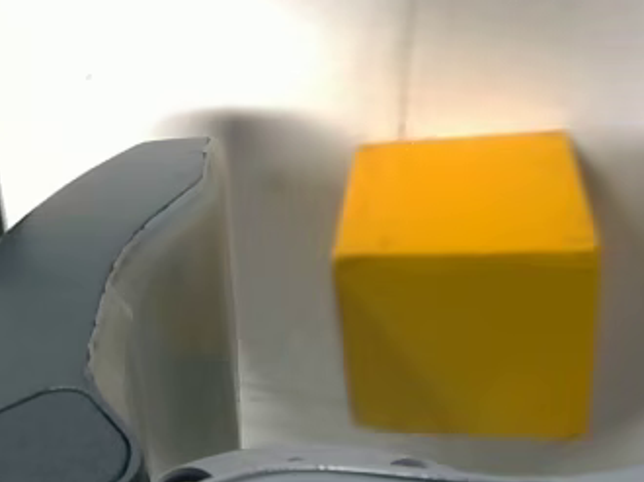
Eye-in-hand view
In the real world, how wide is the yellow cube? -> 3.9 cm
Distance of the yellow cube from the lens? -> 12.3 cm
